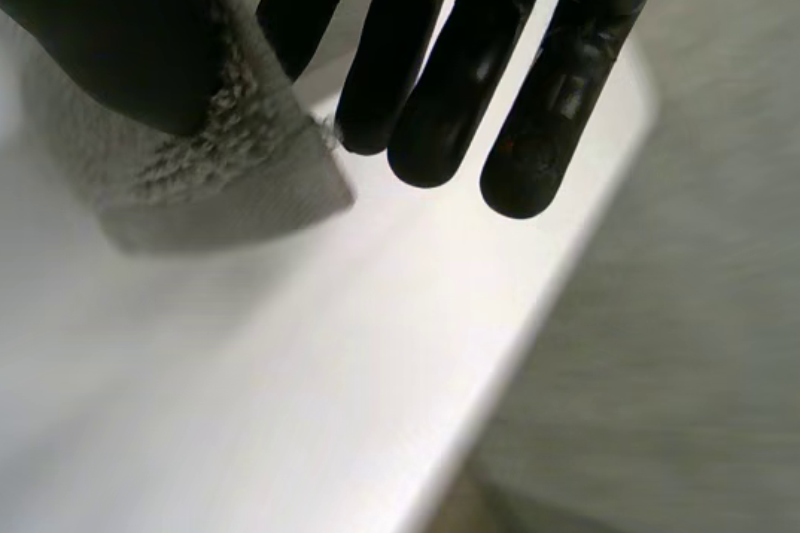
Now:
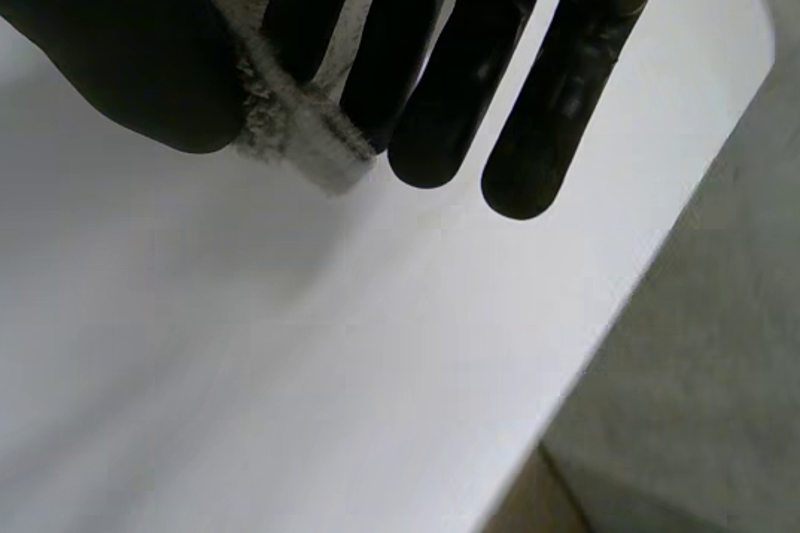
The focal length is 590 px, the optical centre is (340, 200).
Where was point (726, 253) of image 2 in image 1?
[625, 286]
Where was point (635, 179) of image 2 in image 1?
[524, 233]
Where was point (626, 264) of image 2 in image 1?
[518, 308]
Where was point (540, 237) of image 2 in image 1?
[439, 290]
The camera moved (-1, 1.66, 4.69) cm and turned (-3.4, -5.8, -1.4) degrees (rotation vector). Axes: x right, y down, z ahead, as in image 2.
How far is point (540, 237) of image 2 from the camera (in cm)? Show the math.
Same point in image 1: (439, 290)
Lens distortion: small
With the camera's turn undone = (439, 290) rotated by (3.4, 5.8, 1.4) degrees = (499, 259)
Shift in x = 499 − 540 = -41 px
Pixels from centre = 499 − 340 = 159 px
Depth = (focal length × move right − pixels from centre × move ahead) ÷ shift = (590 × (-1) − 159 × 4.69) ÷ (-41) = (-590 − 745.71) ÷ (-41) = -1335.71 ÷ (-41) = 32.6 cm
